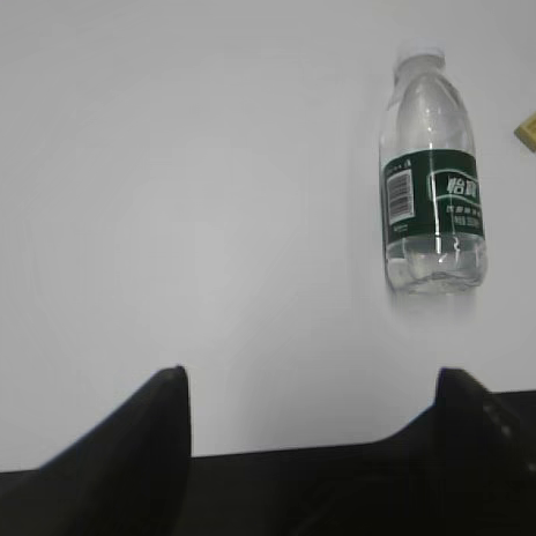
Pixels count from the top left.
Input: Can you tell me if the bottle is narrow enough for a gripper that opens to 10 cm?
Output: yes
Input: Which horizontal direction should the bottle be moved so that it is in the centre of the image, not off to one side?
Output: left
